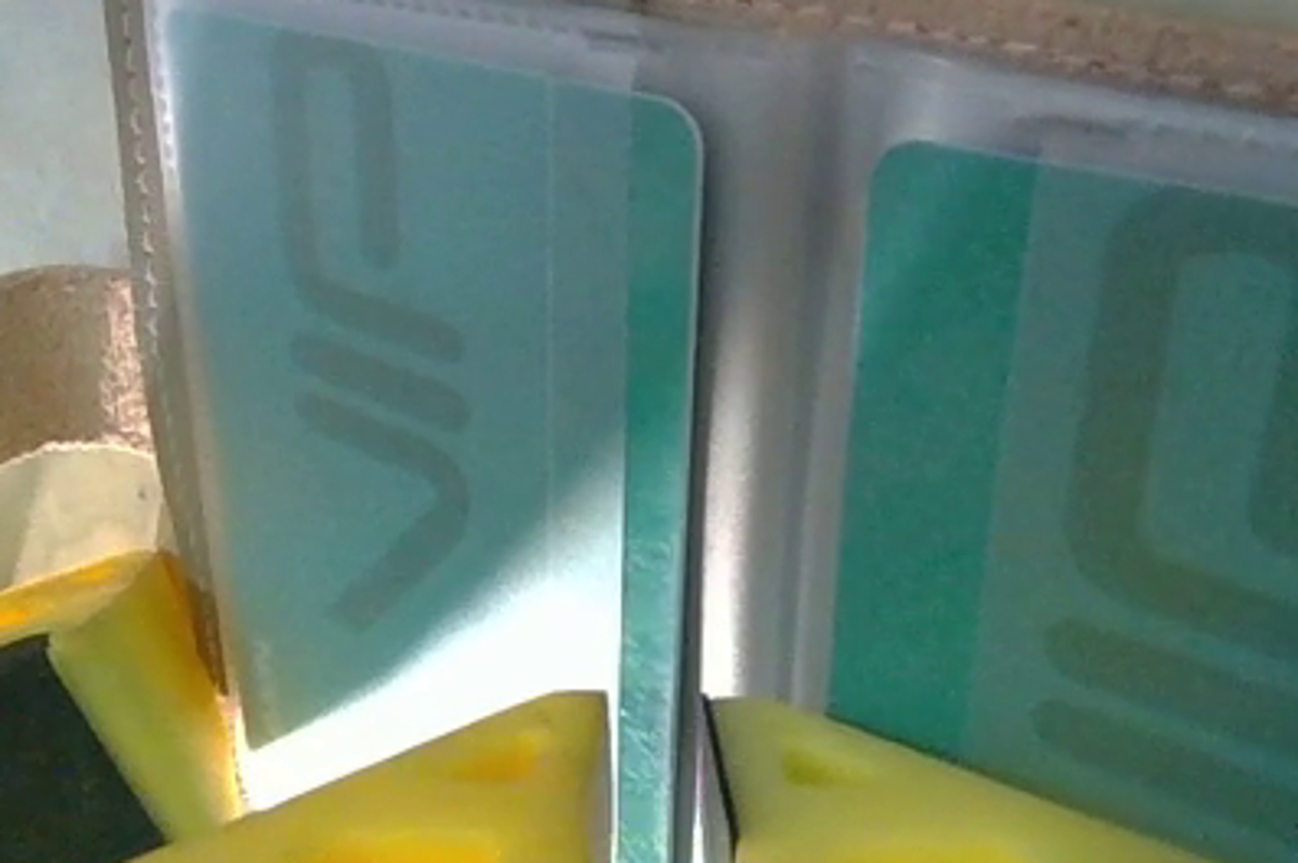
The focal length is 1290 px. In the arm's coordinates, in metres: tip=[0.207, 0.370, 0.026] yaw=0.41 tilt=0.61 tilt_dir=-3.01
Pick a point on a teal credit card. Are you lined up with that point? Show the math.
Teal credit card: pixel (1276, 524)
Spot straight below the gripper: (729, 691)
Gap right in the picture: about 0.037 m
Gap up in the picture: about 0.025 m
Picture right, in the arm's axes = (cos(yaw), sin(yaw)) = (cos(0.41), sin(0.41)) = (0.917, 0.399)
Picture up, in the arm's axes = (-sin(yaw), cos(yaw)) = (-0.399, 0.917)
Move = gap right * picture right + gap up * picture up = 0.037 * (0.917, 0.399) + 0.025 * (-0.399, 0.917) = (0.024, 0.038) m
New position = tip + move = (0.207, 0.370) + (0.024, 0.038) = (0.231, 0.408) m
Length of the move = sqrt(0.024^2 + 0.038^2) = 0.045 m
Lined up (within 0.02 m)? 0.045 >= 0.02, so no
